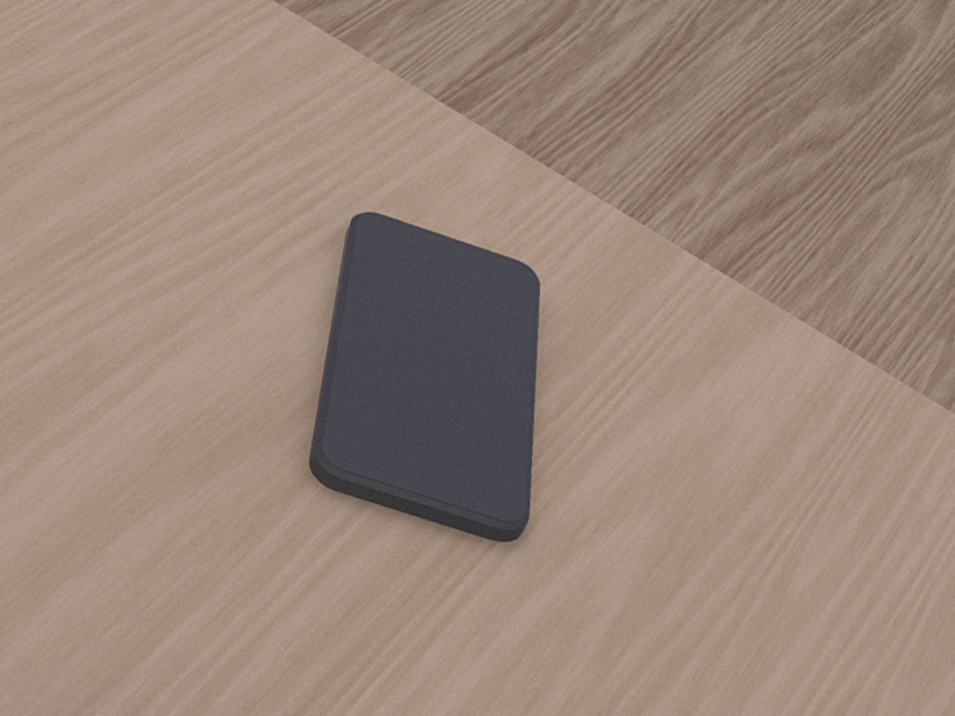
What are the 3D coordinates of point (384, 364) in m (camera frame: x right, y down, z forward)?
(-0.029, 0.002, 0.775)

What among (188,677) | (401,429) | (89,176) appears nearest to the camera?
(188,677)

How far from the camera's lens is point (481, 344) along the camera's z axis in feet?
2.631

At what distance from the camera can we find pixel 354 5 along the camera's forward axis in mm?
2772

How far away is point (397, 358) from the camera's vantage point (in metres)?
0.780

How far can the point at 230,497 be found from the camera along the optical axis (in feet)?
2.340

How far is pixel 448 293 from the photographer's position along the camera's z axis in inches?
32.17

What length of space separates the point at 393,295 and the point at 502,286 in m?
0.045

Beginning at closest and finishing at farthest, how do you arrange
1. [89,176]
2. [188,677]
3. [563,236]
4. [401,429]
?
[188,677] < [401,429] < [89,176] < [563,236]

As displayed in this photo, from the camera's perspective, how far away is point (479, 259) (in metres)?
0.840

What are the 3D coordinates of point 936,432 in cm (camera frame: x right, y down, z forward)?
(16.3, 2.6, 87.5)

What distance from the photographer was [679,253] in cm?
90.6

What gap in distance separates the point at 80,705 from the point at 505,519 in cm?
15.8

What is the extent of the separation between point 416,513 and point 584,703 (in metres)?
0.079

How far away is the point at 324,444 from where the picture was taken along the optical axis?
734 millimetres

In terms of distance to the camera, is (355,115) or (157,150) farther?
(355,115)

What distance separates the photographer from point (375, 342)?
782mm

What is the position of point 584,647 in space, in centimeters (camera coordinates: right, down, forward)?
(3.1, 8.4, 71.9)

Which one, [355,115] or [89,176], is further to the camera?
[355,115]

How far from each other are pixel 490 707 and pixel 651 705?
5.2 centimetres

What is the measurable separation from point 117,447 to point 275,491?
0.156ft

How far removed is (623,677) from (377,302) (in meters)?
0.158
